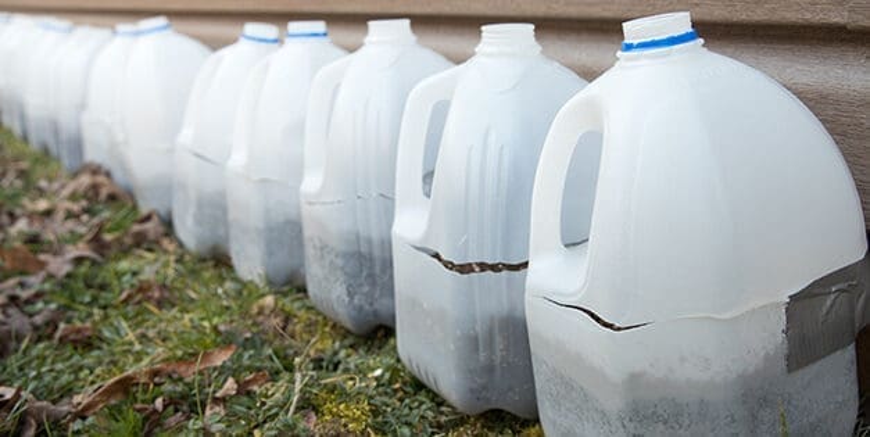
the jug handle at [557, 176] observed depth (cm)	100
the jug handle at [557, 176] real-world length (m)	0.10
